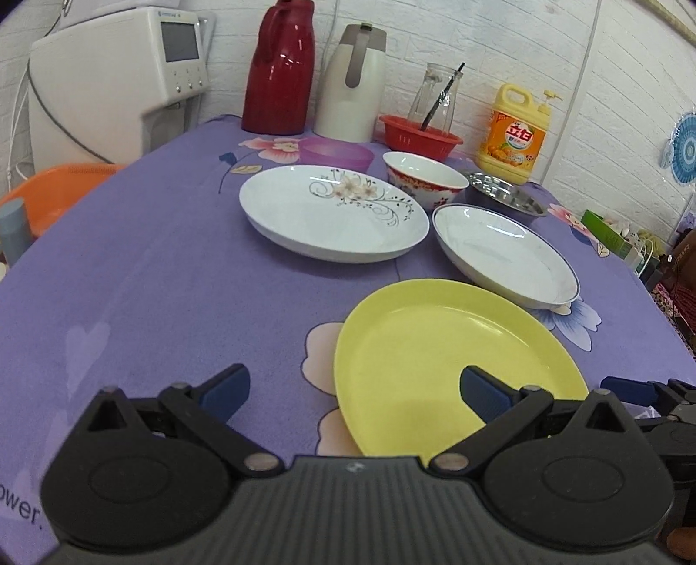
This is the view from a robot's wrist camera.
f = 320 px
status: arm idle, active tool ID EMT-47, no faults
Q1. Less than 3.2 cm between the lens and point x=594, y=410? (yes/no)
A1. No.

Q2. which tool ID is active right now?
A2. EMT-47

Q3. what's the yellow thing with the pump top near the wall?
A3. A pump bottle, likely dish soap

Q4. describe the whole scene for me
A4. A table with a purple floral cloth holds plates, bowls, a red jug, a white jug and a yellow pump bottle. A black gripper is in the foreground, close to a yellow plate. Behind the table is a white brick wall, with a white machine with a small screen on the left.

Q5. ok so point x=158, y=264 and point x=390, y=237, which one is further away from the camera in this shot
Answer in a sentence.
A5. Of point x=158, y=264 and point x=390, y=237, the one with the larger depth is point x=390, y=237.

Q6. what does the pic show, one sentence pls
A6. A robot-style gripper is in front of a purple-covered table set with dishes, jugs and a pump bottle.

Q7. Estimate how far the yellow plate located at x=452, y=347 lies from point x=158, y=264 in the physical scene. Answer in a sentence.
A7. The direct distance between point x=158, y=264 and the yellow plate located at x=452, y=347 works out to 22.9 cm.

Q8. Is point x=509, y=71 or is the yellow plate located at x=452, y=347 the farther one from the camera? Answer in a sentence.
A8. Of the pair point x=509, y=71 and the yellow plate located at x=452, y=347, the one farther out is point x=509, y=71.

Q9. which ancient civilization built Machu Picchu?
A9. The Inca built Machu Picchu in the 15th century.

